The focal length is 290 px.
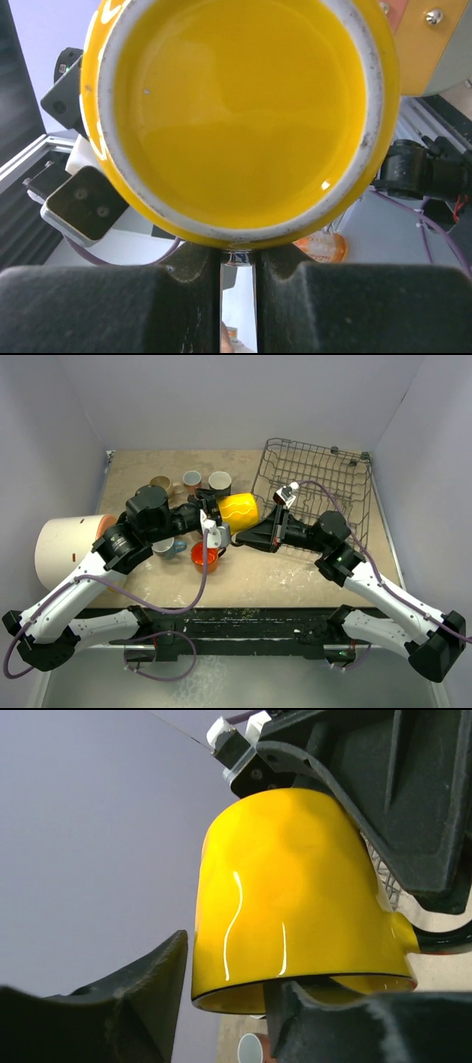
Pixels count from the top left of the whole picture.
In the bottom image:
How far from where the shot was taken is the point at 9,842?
0.56 metres

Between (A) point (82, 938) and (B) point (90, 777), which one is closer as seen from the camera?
(A) point (82, 938)

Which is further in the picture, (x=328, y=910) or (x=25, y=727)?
(x=25, y=727)

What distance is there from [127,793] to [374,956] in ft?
2.44

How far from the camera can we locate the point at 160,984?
0.350 ft

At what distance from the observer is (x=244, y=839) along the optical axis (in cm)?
11.2

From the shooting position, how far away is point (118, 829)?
0.69 m

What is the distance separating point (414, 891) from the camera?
93mm

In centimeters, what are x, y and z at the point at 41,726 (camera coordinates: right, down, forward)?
(-43.6, -35.8, 62.4)

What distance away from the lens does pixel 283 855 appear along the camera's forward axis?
0.10 metres

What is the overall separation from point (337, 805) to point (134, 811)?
0.68 meters

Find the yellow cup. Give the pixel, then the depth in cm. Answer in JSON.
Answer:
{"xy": [288, 894], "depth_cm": 9.7}

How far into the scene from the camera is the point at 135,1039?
0.08 m

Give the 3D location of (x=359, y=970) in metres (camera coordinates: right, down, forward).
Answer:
(0.037, 0.025, 0.087)

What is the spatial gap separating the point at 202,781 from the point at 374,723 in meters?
0.79

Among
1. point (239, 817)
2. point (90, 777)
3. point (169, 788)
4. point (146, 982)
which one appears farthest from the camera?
point (169, 788)

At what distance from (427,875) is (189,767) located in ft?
2.78

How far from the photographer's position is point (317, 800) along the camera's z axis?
4.63 inches
